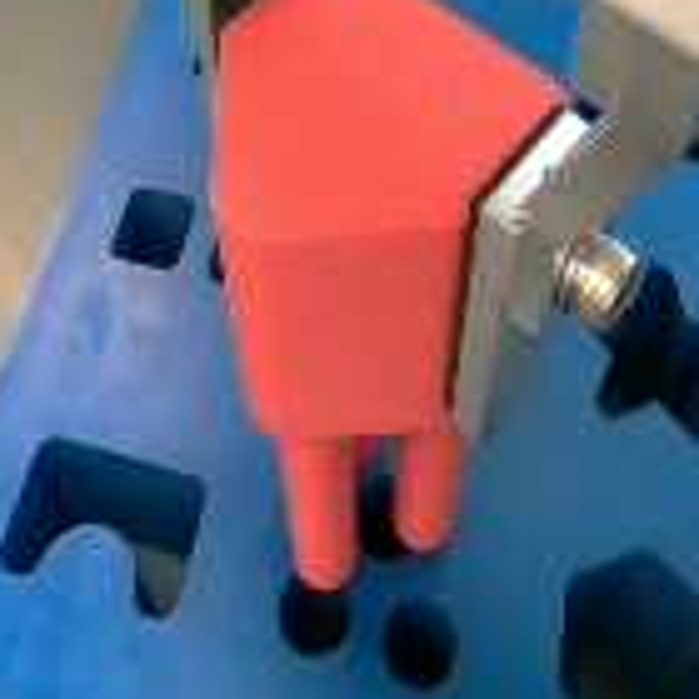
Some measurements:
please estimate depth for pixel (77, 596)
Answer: I'd say 7.6in.
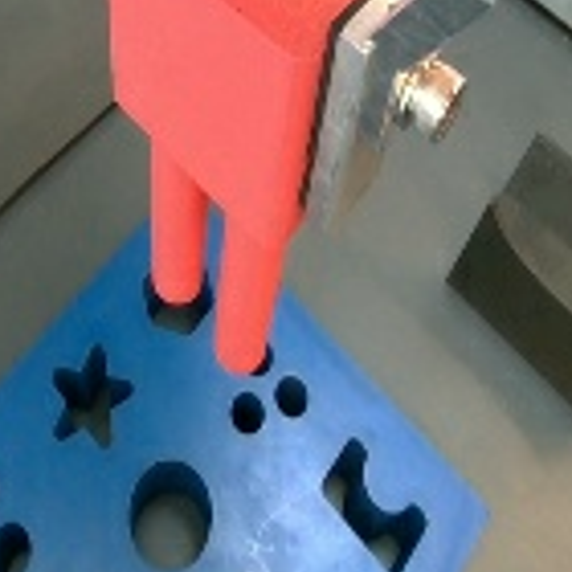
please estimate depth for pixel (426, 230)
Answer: I'd say 19.0in.
